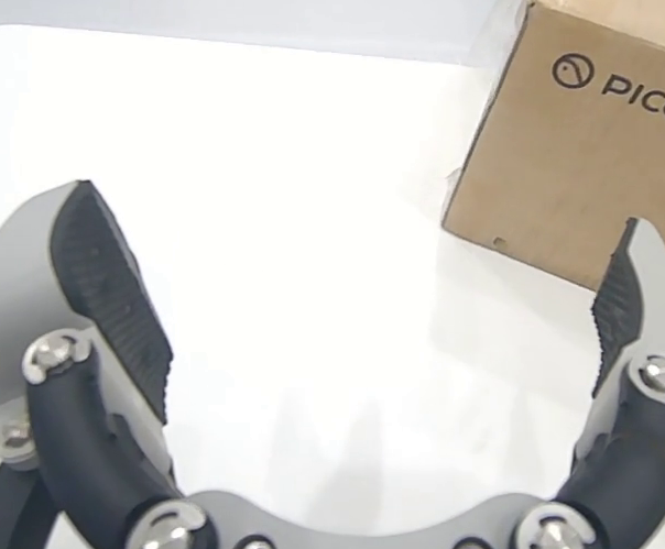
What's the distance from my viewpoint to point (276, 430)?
about 0.27 m
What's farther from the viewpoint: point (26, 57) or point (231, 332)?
point (26, 57)
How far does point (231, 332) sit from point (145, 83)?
about 0.22 m
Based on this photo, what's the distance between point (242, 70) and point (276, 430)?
about 0.28 m
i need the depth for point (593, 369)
about 0.30 m
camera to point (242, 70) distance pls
about 0.41 m
